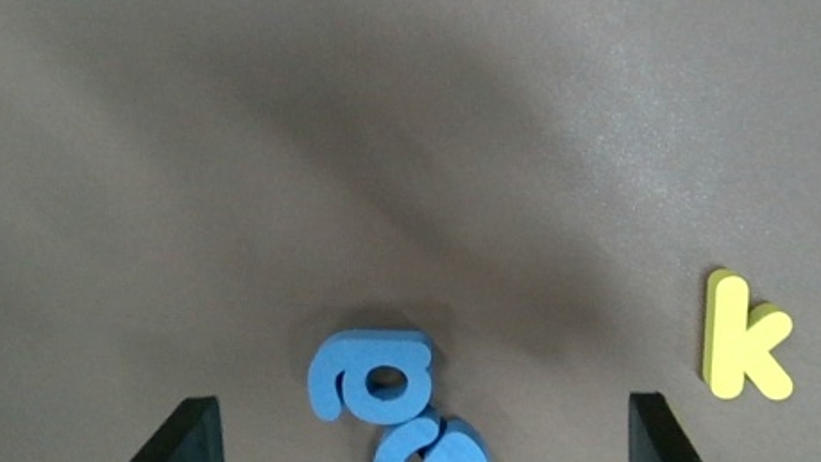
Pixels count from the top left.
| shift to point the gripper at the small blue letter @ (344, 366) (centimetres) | left by 2.3 / up by 0.2 |
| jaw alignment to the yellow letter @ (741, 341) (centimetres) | right by 8.2 / up by 0.9 |
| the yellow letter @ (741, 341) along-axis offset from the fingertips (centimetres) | 1.8 |
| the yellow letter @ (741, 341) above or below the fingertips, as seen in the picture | above |
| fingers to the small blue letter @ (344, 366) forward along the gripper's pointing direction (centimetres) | 1.9 |
